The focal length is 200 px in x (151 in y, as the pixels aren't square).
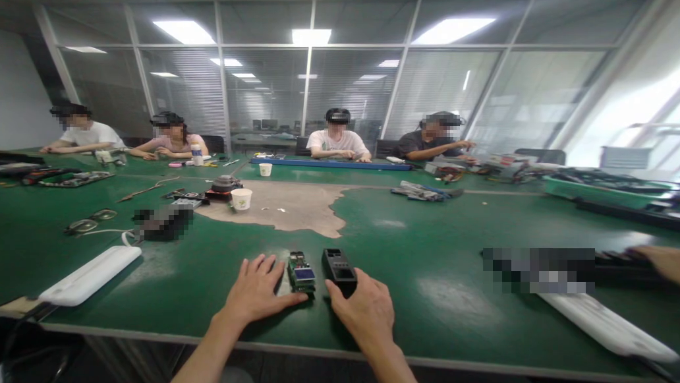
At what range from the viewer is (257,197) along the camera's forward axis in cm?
80.7

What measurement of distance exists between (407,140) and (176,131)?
7.263 feet

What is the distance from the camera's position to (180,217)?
1.831 feet

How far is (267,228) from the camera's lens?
60.1 centimetres

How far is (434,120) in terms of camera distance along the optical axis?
7.743ft

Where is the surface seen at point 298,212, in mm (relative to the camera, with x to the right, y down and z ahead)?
(-152, 100, 738)

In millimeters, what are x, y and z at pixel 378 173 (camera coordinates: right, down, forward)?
(241, -165, 1508)

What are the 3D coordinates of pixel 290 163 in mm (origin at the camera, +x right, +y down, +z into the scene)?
(-354, -268, 1413)

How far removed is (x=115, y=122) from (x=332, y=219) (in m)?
4.153

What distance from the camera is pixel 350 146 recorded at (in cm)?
202.8

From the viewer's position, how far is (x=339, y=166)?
1.511m

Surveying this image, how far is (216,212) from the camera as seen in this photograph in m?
0.632

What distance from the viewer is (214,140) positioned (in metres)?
1.705

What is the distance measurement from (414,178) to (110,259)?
1550 millimetres

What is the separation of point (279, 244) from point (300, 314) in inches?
8.30

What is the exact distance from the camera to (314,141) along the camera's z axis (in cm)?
181.4
